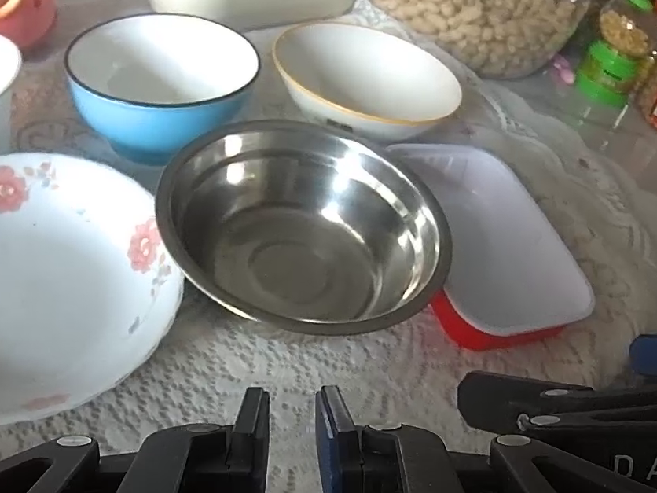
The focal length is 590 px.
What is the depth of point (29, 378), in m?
0.282
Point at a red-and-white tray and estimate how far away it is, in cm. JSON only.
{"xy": [500, 241], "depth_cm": 42.7}
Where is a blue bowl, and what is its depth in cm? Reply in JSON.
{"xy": [162, 82], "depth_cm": 45.0}
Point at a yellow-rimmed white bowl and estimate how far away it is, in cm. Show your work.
Position in the image: (365, 77)
Edge pixels: (271, 50), (456, 111)
Size in the image = sqrt((456 - 271)**2 + (111 - 50)**2) = 195 px
True size ~ 15.2 cm
Depth = focal length * true size / size in the image = 590 * 15.2 / 195 = 46.0 cm
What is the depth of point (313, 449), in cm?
29.2
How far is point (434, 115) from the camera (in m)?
0.445
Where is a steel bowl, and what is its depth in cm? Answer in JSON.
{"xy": [299, 241], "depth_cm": 39.0}
